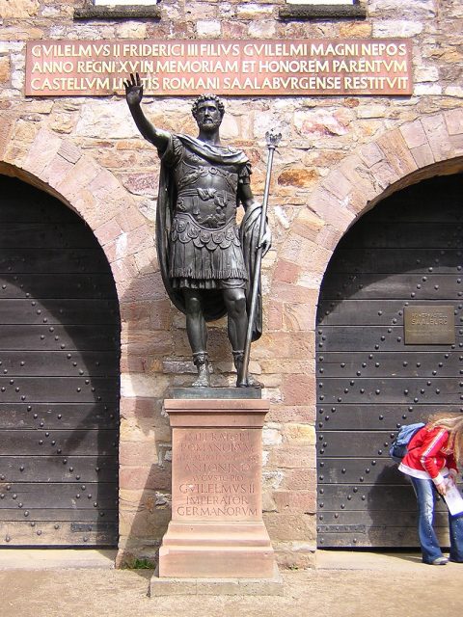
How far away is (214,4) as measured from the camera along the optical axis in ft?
22.1

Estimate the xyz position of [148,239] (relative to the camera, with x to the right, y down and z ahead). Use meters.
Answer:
(-0.68, -0.56, 6.48)

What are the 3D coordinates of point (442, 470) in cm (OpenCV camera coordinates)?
(165, 127, 625)

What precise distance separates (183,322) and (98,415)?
1225mm

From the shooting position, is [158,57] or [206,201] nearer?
[206,201]

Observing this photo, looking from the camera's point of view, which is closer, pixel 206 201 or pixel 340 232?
pixel 206 201

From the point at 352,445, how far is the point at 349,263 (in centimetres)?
162

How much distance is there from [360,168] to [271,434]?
2.30 meters

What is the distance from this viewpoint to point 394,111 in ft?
21.9

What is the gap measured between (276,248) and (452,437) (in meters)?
2.05

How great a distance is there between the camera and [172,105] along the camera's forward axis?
669cm

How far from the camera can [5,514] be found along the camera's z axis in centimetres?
687

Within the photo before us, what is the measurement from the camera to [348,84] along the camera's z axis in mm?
6680

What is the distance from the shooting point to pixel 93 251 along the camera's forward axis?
714cm

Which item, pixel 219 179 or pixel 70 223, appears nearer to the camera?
pixel 219 179

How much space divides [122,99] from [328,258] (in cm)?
218

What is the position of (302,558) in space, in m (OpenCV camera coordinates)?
(0.55, 1.94, 6.18)

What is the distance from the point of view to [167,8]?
676 cm

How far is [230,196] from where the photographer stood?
5555 mm

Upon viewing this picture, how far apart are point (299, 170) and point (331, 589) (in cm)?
329

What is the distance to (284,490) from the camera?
629cm
